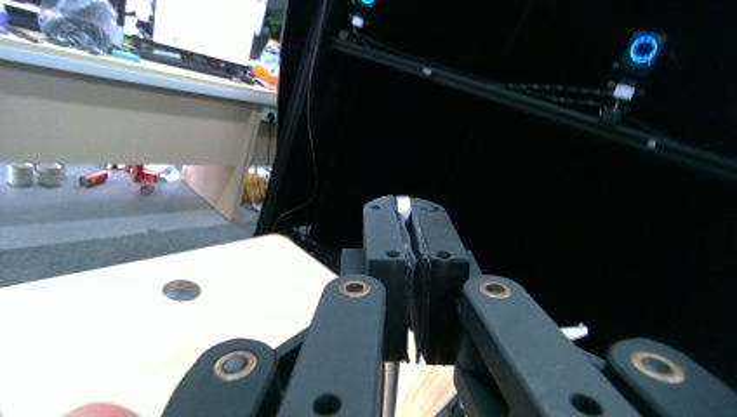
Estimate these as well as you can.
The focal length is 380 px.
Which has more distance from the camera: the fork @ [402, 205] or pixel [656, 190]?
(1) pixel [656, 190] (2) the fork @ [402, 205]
1
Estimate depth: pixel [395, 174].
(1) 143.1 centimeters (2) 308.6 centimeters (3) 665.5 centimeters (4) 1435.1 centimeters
1
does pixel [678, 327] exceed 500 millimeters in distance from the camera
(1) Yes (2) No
1
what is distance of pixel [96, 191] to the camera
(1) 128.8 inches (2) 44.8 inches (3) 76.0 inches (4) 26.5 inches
3
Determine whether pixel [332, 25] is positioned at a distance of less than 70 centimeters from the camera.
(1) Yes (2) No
2
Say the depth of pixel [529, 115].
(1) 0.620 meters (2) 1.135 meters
2
